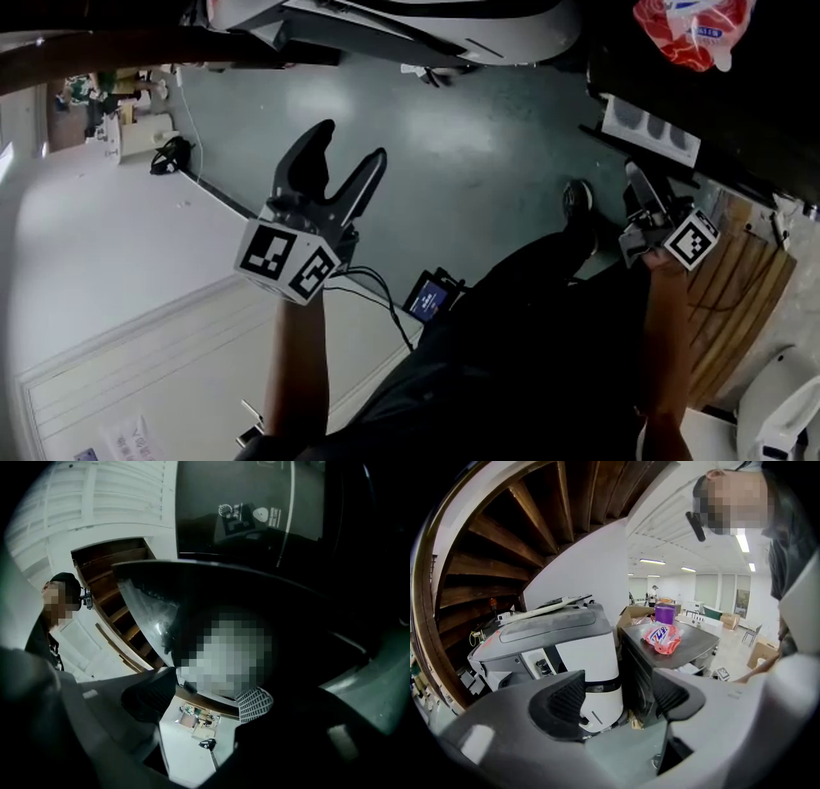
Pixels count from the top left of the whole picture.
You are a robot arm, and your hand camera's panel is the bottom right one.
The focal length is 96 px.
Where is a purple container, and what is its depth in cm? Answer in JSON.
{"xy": [664, 613], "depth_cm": 65.6}
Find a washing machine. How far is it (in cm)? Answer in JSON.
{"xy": [665, 656], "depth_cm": 41.6}
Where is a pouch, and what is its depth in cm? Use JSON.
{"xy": [663, 637], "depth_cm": 46.8}
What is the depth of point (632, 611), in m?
1.309
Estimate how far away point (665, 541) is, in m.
2.047
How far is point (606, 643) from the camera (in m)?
0.395
